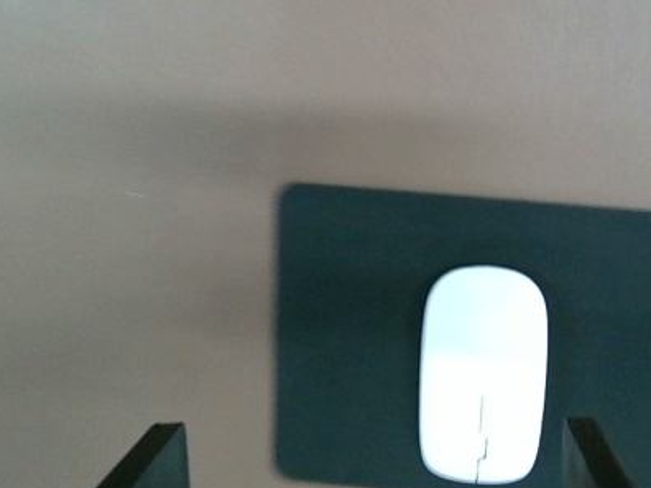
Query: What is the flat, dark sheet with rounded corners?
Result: It looks like a mouse pad.
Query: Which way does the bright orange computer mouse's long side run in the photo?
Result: The mouse is white, and it runs roughly up and down.
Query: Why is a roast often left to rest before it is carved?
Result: So it keeps more of its juices.
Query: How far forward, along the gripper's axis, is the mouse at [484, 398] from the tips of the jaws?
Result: Approximately 139 mm
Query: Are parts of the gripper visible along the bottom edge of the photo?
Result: Yes, two dark gripper tips show at the bottom edge.
